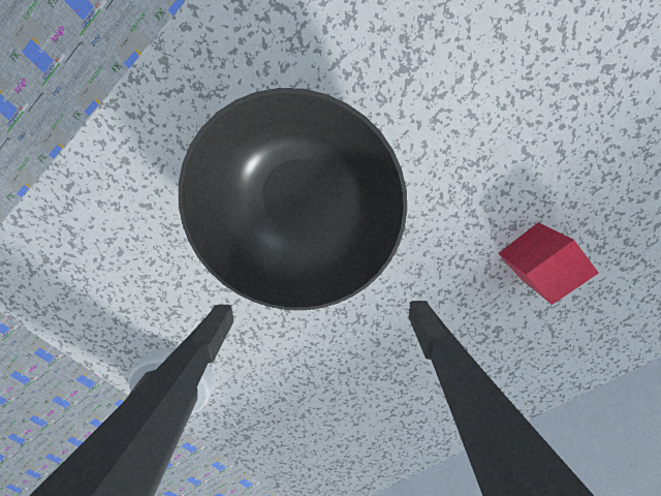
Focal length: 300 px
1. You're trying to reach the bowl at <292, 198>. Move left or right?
left
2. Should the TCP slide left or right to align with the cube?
right
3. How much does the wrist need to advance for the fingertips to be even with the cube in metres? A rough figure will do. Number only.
0.14
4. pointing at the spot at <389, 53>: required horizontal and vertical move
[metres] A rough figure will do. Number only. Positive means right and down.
+0.05, -0.12
